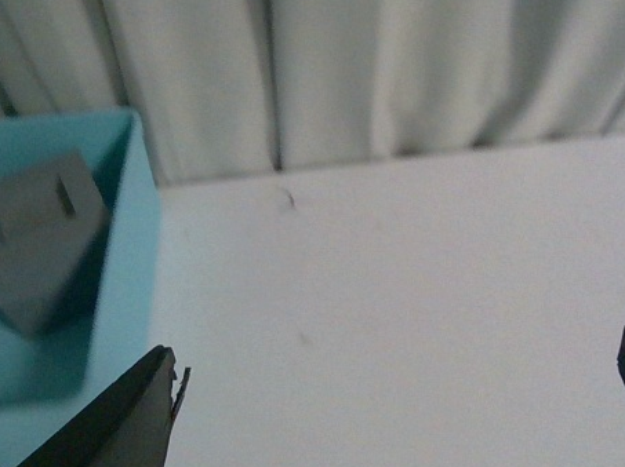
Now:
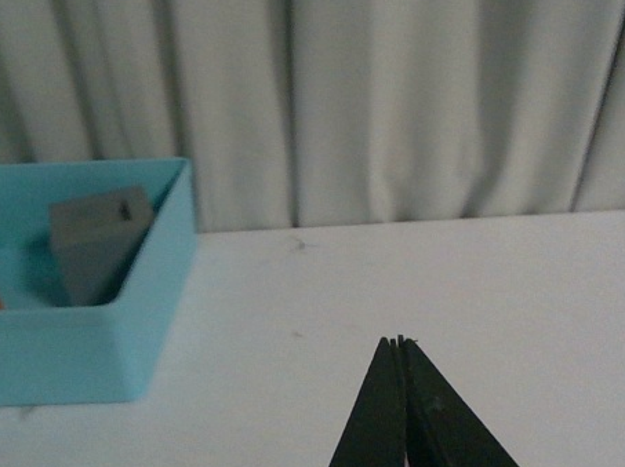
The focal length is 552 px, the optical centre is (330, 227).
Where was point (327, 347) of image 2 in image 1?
[345, 355]
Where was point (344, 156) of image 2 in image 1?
[342, 90]
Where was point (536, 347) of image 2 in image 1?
[583, 336]
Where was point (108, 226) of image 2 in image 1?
[47, 229]
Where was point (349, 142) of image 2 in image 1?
[350, 73]
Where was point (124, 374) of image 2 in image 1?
hidden
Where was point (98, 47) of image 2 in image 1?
out of view
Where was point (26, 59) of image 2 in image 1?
out of view
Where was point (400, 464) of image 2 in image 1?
on the gripper
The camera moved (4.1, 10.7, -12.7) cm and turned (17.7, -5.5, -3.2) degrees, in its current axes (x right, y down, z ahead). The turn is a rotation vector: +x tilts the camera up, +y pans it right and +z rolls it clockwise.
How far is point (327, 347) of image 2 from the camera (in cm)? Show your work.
Match in image 1: (345, 355)
Lens distortion: small
With the camera's turn undone = (345, 355) rotated by (-17.7, 5.5, 3.2) degrees = (391, 560)
Disparity in y = 560 - 347 = 213 px
Pixels from centre = 560 - 227 = 333 px
Depth = (focal length * move down - pixels from centre * move ahead) / disparity = (552 * 10.7 - 333 * (-12.7)) / 213 = (5906.4 - (-4229.1)) / 213 = 10135.5 / 213 = 47.6 cm
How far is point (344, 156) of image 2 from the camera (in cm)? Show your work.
Match in image 1: (342, 90)
Lens distortion: small
With the camera's turn undone = (342, 90) rotated by (-17.7, 5.5, 3.2) degrees = (397, 265)
Disparity in y = 265 - 156 = 109 px
Pixels from centre = 265 - 227 = 38 px
Depth = (focal length * move down - pixels from centre * move ahead) / disparity = (552 * 10.7 - 38 * (-12.7)) / 109 = (5906.4 - (-482.6)) / 109 = 6389 / 109 = 58.6 cm
